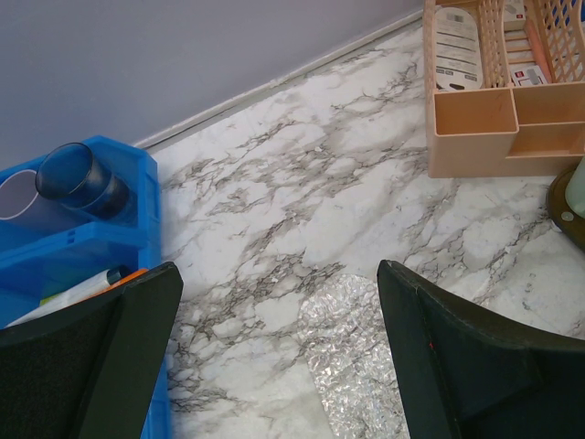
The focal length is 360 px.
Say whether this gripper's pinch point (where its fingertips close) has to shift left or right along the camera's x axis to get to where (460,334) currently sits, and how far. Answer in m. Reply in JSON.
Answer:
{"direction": "right", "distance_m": 0.043}

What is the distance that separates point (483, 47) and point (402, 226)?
296 millimetres

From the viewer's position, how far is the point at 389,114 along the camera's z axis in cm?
52.8

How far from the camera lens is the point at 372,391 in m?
0.379

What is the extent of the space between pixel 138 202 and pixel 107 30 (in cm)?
22.9

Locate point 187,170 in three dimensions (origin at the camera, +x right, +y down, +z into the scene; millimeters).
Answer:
(-174, -87, 576)

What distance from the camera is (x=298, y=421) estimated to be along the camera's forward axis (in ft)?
1.261

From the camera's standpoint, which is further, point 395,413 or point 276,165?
point 276,165

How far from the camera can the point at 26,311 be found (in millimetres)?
501

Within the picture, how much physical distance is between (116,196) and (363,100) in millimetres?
388

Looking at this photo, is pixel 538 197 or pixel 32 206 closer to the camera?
pixel 538 197

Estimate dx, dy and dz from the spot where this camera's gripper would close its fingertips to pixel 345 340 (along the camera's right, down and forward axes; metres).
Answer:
(0.064, 0.114, 0.259)

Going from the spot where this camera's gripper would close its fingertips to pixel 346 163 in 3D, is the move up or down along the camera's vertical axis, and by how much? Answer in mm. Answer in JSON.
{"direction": "up", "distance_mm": 105}

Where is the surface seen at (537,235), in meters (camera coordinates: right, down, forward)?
(0.278, 0.013, 0.407)

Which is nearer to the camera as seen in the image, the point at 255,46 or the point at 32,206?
the point at 32,206

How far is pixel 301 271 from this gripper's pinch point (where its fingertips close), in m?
0.311

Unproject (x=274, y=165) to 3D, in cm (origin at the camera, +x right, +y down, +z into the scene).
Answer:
(-3.2, -8.9, 53.9)

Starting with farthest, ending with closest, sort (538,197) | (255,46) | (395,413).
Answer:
1. (255,46)
2. (538,197)
3. (395,413)

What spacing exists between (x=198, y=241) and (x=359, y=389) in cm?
28.7

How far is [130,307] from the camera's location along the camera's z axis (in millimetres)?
103

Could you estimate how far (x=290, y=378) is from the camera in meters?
0.405

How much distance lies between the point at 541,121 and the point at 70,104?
64.8 centimetres

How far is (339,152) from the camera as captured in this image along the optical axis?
0.521 metres

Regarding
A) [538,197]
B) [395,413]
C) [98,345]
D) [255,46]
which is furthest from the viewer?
[255,46]

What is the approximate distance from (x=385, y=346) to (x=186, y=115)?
0.491 m

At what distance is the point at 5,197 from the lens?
0.498m

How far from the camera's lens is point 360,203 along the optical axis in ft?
1.568
